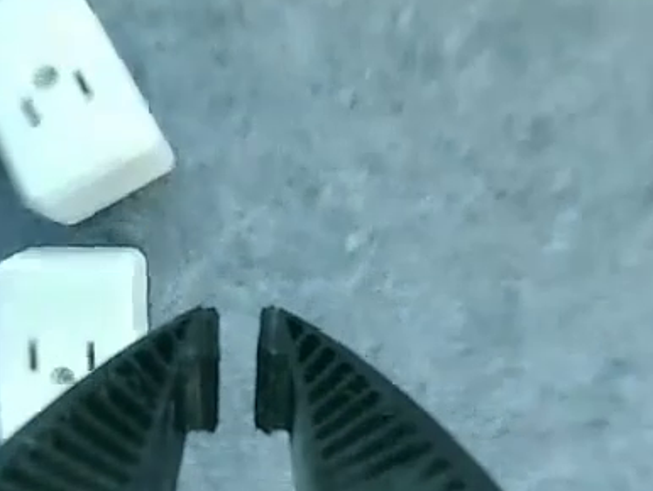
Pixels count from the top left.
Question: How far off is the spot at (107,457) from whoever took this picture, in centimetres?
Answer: 9.2 cm.

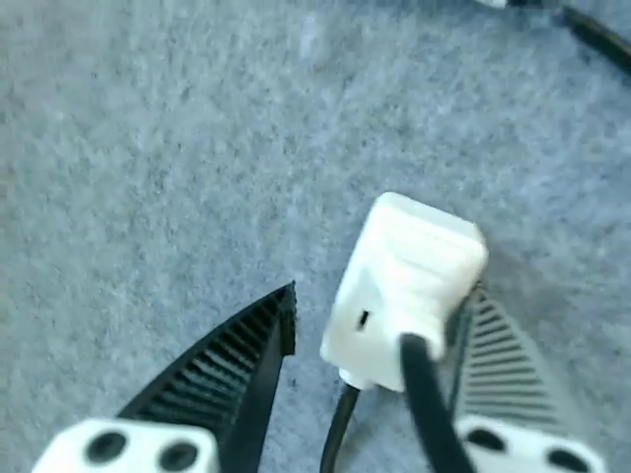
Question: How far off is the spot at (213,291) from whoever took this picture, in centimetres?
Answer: 20.1 cm.

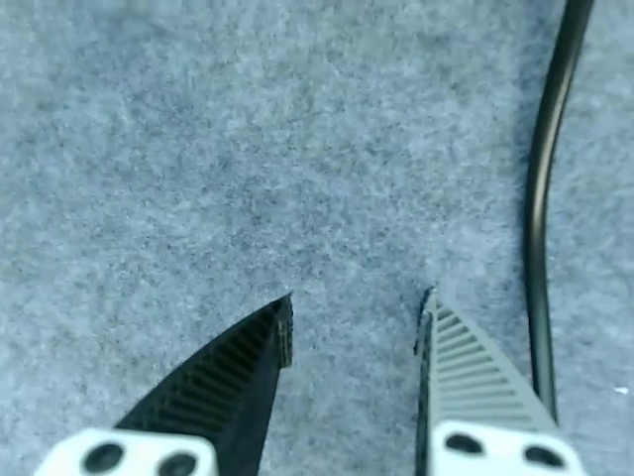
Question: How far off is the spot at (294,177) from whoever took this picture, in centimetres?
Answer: 13.6 cm.

